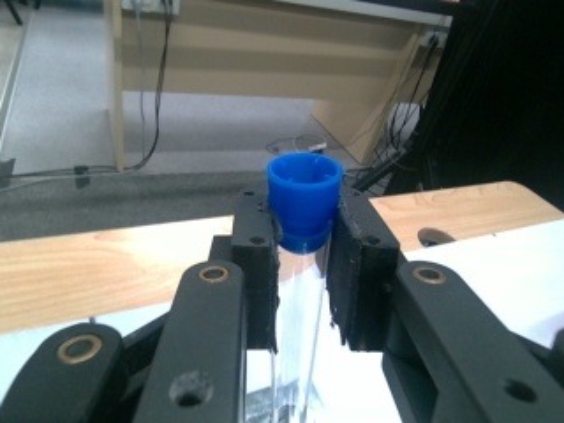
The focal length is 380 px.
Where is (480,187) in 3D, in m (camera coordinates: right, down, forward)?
(0.277, -0.033, 0.552)

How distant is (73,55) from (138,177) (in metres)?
1.385

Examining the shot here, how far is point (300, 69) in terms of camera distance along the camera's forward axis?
1.516 metres

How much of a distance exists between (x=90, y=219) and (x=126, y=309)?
110.0 centimetres

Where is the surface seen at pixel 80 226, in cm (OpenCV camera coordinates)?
(-65.4, 4.9, 119.8)

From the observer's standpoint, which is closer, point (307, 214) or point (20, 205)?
point (307, 214)

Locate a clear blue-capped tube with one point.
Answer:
[304, 200]

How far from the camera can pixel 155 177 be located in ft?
4.892

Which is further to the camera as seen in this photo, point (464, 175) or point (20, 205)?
point (464, 175)

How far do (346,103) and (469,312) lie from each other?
77.93 inches

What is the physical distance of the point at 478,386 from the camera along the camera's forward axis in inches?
1.89

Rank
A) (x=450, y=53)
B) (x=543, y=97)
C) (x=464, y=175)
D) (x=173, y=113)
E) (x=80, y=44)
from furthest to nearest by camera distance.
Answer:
(x=80, y=44)
(x=173, y=113)
(x=464, y=175)
(x=450, y=53)
(x=543, y=97)

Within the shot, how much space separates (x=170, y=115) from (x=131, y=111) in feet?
1.489

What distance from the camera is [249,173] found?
5.449ft

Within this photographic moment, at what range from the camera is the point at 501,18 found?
1.178 m

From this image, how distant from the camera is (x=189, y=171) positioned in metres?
1.570

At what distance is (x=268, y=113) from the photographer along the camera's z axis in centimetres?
219.5

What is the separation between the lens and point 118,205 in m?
1.315
